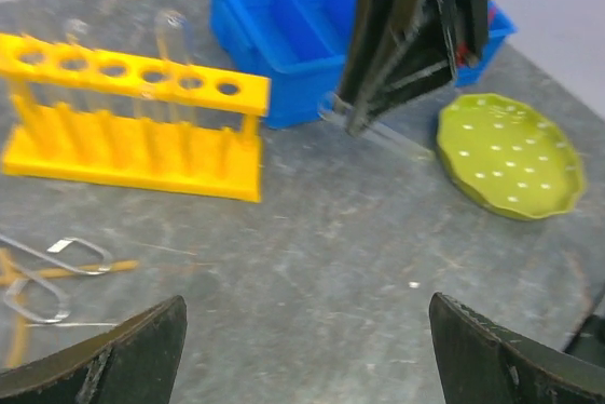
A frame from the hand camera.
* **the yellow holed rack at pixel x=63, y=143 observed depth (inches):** 15
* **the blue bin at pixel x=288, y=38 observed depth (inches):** 21
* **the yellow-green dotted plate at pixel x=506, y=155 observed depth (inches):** 21
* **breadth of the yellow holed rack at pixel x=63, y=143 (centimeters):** 12
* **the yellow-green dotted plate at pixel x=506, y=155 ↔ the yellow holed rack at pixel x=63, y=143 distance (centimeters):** 50
